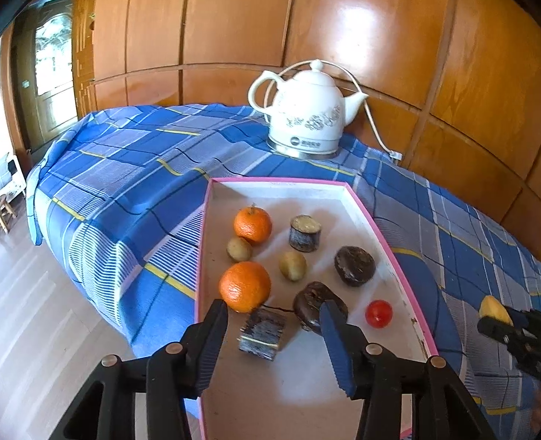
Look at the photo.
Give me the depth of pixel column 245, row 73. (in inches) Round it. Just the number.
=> 23
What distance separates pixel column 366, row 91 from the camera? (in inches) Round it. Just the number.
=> 19
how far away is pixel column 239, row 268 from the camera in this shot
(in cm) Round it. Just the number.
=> 17
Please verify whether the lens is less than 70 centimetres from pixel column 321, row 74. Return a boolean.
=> True
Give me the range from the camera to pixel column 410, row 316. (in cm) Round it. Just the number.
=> 17
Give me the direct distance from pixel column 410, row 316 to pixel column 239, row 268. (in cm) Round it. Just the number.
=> 16
